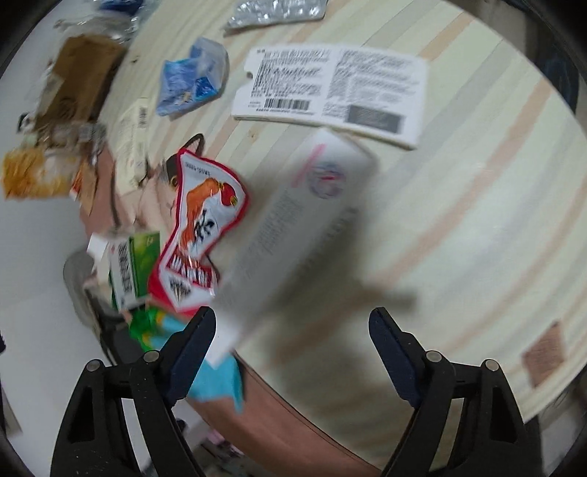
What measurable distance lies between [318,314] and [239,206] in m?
0.107

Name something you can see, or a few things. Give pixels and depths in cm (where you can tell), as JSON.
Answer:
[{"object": "brown paper bag", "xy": [81, 77]}, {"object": "white printed card", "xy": [330, 88]}, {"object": "blue crumpled wrapper", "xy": [191, 81], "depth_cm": 16.1}, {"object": "long white box", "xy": [294, 228]}]

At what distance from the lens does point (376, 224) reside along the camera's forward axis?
0.452 ft

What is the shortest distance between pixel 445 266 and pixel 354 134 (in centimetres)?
10.4

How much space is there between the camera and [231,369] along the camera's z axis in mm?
231

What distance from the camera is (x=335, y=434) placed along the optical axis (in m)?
0.192

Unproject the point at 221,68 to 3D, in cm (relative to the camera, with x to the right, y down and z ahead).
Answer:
(-6.6, -16.9, 15.5)

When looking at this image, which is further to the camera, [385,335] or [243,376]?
[243,376]

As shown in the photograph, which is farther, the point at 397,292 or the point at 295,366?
the point at 295,366

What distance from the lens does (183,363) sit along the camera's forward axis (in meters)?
0.069

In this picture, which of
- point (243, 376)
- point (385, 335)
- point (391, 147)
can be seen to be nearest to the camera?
point (385, 335)

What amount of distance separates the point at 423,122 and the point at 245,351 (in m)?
0.251

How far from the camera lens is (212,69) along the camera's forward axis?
0.503 ft

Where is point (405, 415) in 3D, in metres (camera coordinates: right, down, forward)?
(0.108, 0.158, 0.152)

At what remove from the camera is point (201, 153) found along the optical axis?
0.654 ft

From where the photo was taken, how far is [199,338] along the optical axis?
85 mm

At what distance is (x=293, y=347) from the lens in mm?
188

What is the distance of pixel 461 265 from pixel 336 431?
21.5cm
